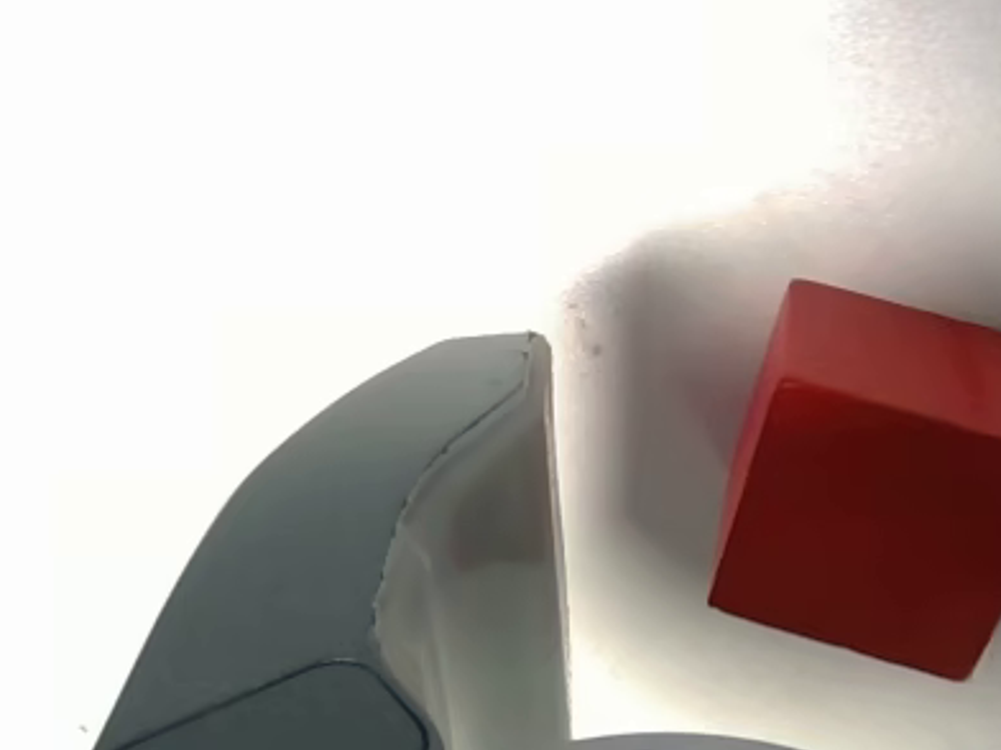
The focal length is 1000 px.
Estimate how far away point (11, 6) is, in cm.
17.3
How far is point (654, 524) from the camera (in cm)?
19.1
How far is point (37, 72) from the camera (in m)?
0.177
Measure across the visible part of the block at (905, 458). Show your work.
True size ≈ 5.2 cm
Endpoints: (850, 647), (947, 319)
Size in the image = √((947 - 850)² + (647 - 319)²) = 342 px
